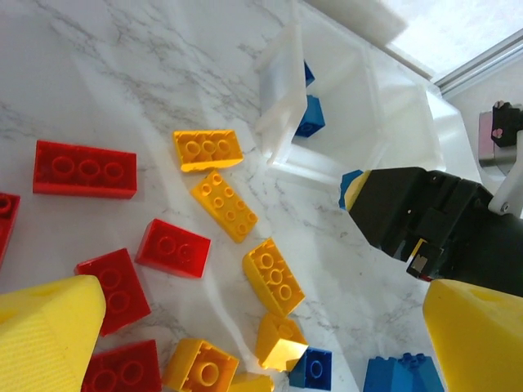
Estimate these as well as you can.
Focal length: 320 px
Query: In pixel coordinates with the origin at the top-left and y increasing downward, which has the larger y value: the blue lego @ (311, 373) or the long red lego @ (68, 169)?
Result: The blue lego.
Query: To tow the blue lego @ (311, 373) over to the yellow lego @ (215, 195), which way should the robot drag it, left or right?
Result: Left.
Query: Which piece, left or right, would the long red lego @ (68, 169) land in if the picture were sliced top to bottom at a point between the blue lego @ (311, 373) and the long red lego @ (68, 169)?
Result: Left.
